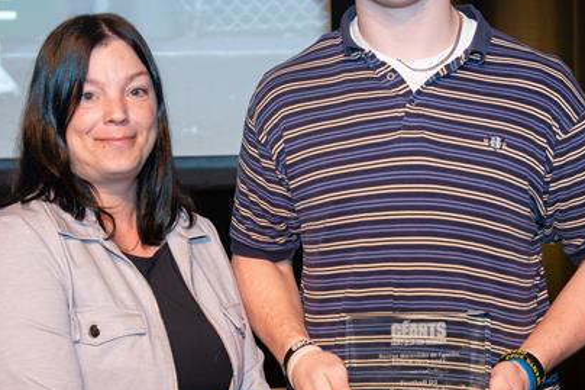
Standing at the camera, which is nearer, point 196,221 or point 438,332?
point 438,332

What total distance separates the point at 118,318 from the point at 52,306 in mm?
103

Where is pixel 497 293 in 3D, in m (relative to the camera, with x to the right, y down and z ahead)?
(0.29, 0.14, 1.66)

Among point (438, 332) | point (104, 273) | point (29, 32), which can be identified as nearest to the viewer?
point (438, 332)

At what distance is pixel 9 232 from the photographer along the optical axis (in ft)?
5.86

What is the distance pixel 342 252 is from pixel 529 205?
0.28 metres

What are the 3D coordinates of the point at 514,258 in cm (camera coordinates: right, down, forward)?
(32, 9, 168)

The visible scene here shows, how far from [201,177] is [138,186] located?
1.43 metres

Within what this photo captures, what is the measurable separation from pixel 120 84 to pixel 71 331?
1.35ft

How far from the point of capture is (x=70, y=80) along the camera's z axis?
1.89m

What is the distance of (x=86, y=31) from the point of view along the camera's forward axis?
1.91 meters

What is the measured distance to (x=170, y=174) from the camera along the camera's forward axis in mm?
2019

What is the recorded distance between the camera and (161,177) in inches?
79.0

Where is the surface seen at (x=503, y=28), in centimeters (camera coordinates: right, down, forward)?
(59, -47, 326)

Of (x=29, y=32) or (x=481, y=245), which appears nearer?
(x=481, y=245)

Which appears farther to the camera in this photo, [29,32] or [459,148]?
[29,32]

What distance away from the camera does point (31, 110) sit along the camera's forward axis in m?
1.90

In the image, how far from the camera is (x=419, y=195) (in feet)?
5.52

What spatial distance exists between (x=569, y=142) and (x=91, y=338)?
77cm

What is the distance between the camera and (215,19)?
3493 mm

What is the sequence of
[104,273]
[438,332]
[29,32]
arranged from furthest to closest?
[29,32] → [104,273] → [438,332]

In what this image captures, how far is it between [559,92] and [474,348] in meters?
0.42

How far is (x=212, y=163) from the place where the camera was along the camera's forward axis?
344 centimetres
